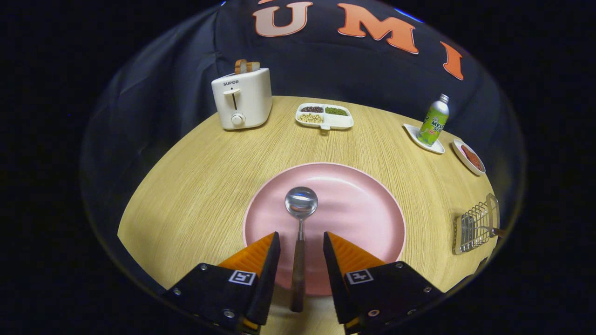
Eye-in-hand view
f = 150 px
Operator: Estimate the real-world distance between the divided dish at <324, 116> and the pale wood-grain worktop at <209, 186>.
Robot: 34.7 centimeters.
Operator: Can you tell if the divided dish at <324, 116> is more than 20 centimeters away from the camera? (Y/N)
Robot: Y.
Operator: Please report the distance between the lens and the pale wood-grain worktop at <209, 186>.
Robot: 23.4 centimeters.
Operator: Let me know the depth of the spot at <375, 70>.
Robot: 46.7 centimeters.
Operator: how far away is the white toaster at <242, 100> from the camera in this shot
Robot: 29.3 centimeters.
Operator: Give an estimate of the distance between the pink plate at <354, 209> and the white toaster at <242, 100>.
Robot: 34.2 centimeters.
